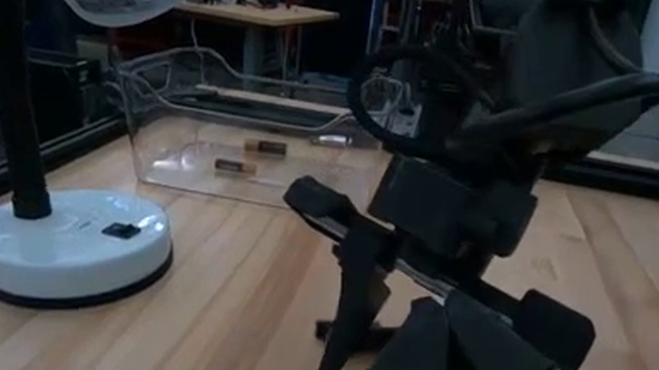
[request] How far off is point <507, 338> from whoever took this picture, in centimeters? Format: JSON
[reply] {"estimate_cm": 8.1}
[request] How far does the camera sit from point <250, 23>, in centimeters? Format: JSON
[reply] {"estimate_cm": 265.4}
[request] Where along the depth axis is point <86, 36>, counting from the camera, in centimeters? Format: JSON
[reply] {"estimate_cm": 354.8}
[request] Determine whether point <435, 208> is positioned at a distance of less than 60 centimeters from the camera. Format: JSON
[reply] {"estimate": true}
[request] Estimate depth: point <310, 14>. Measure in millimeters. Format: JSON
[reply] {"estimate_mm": 2995}
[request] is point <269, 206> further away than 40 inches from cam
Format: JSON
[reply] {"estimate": false}
